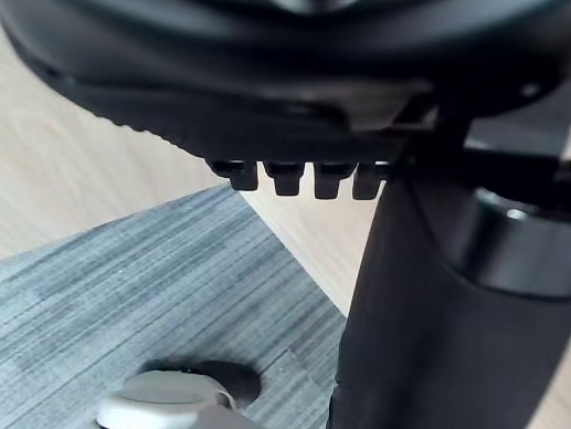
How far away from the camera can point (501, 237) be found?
36 millimetres

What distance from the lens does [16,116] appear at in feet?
1.034

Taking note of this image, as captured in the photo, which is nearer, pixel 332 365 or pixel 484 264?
pixel 484 264

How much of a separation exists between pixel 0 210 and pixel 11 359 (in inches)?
9.70

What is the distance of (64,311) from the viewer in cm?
53.6

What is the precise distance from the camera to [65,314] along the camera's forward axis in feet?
1.754

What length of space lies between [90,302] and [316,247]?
374 millimetres

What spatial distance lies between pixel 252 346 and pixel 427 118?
1.831 feet

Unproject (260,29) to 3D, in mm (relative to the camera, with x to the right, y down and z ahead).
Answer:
(-3, -21, 39)

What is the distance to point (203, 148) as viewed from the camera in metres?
0.069

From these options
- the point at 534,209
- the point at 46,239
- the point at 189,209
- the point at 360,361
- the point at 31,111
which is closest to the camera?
the point at 534,209

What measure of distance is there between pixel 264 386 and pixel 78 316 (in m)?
0.311

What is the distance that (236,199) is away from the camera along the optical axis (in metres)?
0.640

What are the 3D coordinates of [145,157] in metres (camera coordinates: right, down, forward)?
(-0.179, -0.072, 0.445)

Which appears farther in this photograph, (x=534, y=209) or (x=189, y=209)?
(x=189, y=209)

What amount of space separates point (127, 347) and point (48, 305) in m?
0.139

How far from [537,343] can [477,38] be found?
3.8 centimetres

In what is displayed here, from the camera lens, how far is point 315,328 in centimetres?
57.1

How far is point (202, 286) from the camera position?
1.882 feet

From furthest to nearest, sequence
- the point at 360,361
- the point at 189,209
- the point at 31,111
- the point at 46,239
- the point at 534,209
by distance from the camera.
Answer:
the point at 189,209
the point at 46,239
the point at 31,111
the point at 360,361
the point at 534,209

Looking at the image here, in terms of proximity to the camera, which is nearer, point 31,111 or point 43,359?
point 31,111

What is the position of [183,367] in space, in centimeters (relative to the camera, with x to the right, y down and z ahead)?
(-15.9, 24.2, 52.3)

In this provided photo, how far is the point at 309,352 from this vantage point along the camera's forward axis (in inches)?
21.88
